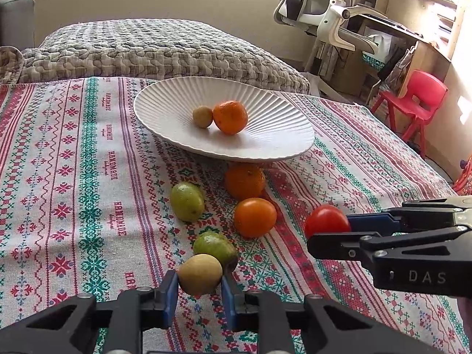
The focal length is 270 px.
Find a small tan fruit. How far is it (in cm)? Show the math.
Pixel: (202, 115)
Endpoints: (202, 105), (202, 128)
Size in pixels = 128 − 105 = 23 px
Physical size ≈ 2.8 cm
Distance from the camera = focal length × physical size ÷ size in pixels = 270 × 2.8 ÷ 23 = 32.9 cm
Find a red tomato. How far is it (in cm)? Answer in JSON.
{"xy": [327, 218], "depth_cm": 17.5}
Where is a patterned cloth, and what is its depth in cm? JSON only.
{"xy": [60, 208], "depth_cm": 20.9}
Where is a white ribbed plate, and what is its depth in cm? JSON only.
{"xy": [277, 133], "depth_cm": 31.2}
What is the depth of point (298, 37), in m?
1.811
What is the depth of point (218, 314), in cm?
17.2
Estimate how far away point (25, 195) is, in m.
0.210
